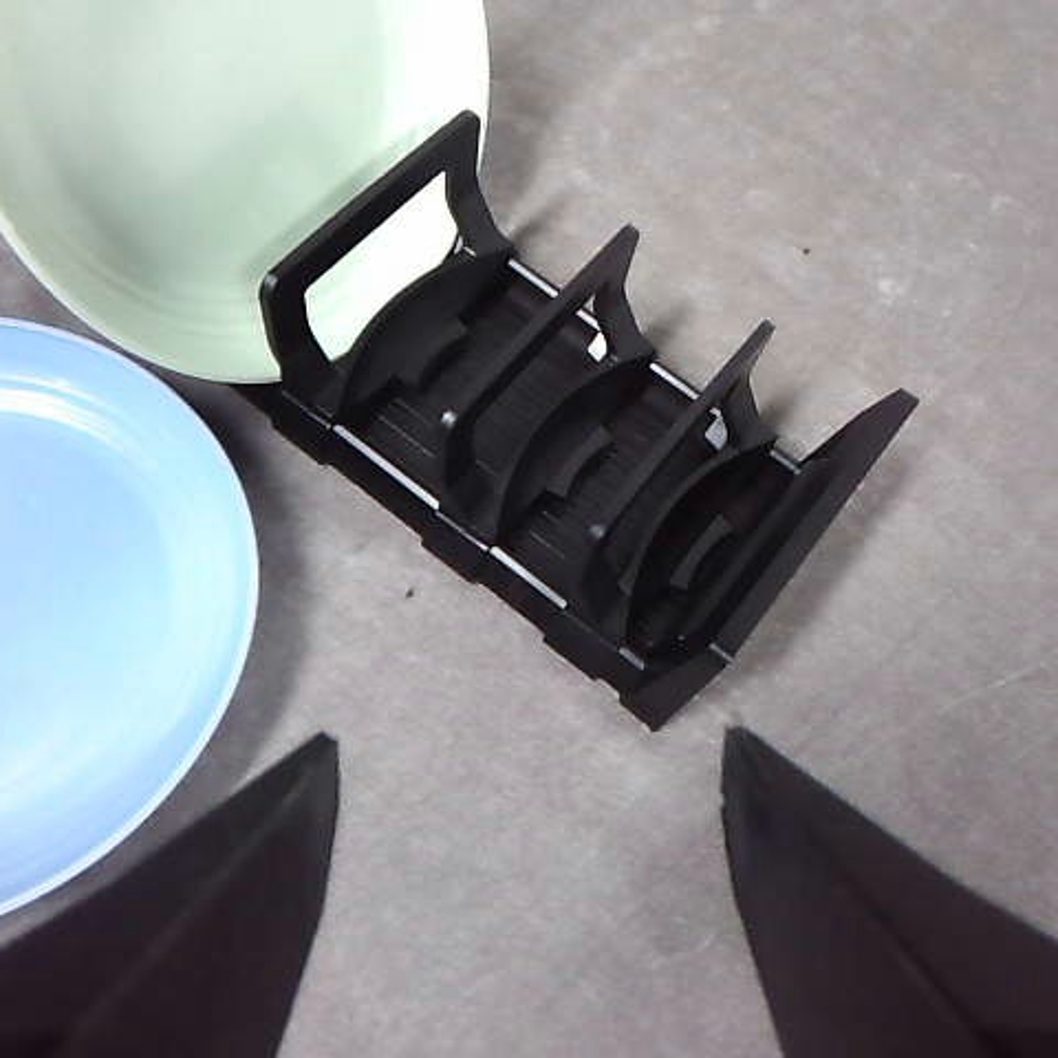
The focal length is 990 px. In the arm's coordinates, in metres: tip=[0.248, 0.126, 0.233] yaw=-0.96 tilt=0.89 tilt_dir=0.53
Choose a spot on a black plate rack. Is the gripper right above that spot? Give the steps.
Black plate rack: at (627, 501)
Going straight down, the gripper lands at: (451, 954)
Gap right in the picture ≈ 0.041 m
Gap up in the picture ≈ 0.114 m
Picture right, in the arm's axes = (cos(yaw), sin(yaw)) = (cos(-0.96), sin(-0.96)) = (0.574, -0.819)
Picture up, in the arm's axes = (-sin(yaw), cos(yaw)) = (0.819, 0.574)
Move = gap right × picture right + gap up × picture up = 0.041 × (0.574, -0.819) + 0.114 × (0.819, 0.574) = (0.117, 0.032) m
New position = tip + move = (0.248, 0.126) + (0.117, 0.032) = (0.365, 0.158) m
Length of the move = √(0.117² + 0.032²) = 0.121 m
Lined up (within 0.02 m)? 0.121 ≥ 0.02, so no
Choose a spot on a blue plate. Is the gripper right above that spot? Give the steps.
Blue plate: at (34, 545)
Going straight down, the gripper lands at: (451, 954)
Gap right in the picture ≈ -0.145 m
Gap up in the picture ≈ 0.120 m
Picture right, in the arm's axes = (cos(yaw), sin(yaw)) = (cos(-0.96), sin(-0.96)) = (0.574, -0.819)
Picture up, in the arm's axes = (-sin(yaw), cos(yaw)) = (0.819, 0.574)
Move = gap right × picture right + gap up × picture up = -0.145 × (0.574, -0.819) + 0.120 × (0.819, 0.574) = (0.015, 0.188) m
New position = tip + move = (0.248, 0.126) + (0.015, 0.188) = (0.263, 0.314) m
Length of the move = √(0.015² + 0.188²) = 0.189 m
Lined up (within 0.02 m)? 0.189 ≥ 0.02, so no
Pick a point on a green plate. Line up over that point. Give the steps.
Green plate: at (155, 144)
Going straight down, the gripper lands at: (451, 954)
Gap right in the picture ≈ -0.111 m
Gap up in the picture ≈ 0.227 m
Picture right, in the arm's axes = (cos(yaw), sin(yaw)) = (cos(-0.96), sin(-0.96)) = (0.574, -0.819)
Picture up, in the arm's axes = (-sin(yaw), cos(yaw)) = (0.819, 0.574)
Move = gap right × picture right + gap up × picture up = -0.111 × (0.574, -0.819) + 0.227 × (0.819, 0.574) = (0.122, 0.221) m
New position = tip + move = (0.248, 0.126) + (0.122, 0.221) = (0.370, 0.347) m
Length of the move = √(0.122² + 0.221²) = 0.252 m
Lined up before moving (within 0.02 m)? 0.252 ≥ 0.02, so no
